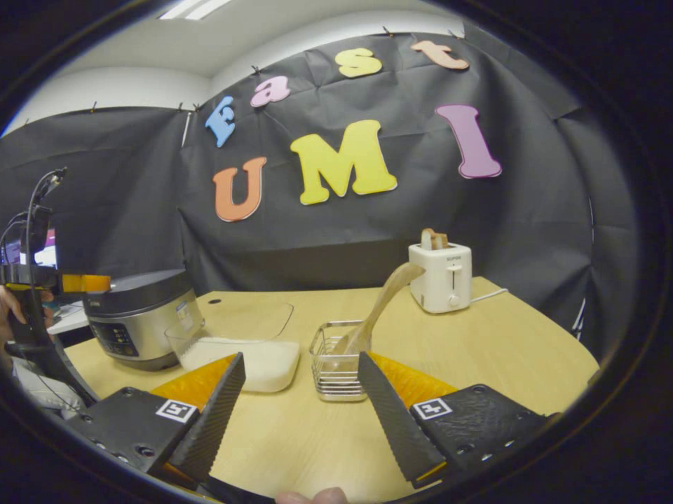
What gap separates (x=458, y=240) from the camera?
2.208 feet

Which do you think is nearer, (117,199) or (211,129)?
(117,199)

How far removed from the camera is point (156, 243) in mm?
981

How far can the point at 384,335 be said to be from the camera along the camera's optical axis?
447mm

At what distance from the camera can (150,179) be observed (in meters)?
0.96

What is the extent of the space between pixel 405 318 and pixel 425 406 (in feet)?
1.57

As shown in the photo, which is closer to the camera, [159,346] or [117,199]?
[159,346]

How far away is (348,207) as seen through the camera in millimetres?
769

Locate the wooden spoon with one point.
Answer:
(378, 311)

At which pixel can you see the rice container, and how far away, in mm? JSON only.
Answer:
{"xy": [271, 365], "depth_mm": 269}

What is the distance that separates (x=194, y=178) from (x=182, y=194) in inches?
5.50

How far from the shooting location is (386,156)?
0.69m

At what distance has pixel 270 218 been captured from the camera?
0.89 m

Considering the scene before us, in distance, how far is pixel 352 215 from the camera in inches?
30.19

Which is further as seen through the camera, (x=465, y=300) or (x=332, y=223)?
(x=332, y=223)

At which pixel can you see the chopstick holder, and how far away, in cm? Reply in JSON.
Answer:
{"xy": [334, 364], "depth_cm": 25.2}

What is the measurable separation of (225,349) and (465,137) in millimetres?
878

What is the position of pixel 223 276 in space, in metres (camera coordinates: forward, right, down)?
(1.031, -0.546, 0.127)

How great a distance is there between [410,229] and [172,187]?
130.3cm

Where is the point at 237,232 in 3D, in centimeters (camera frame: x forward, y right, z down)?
(95.8, -43.4, -10.9)
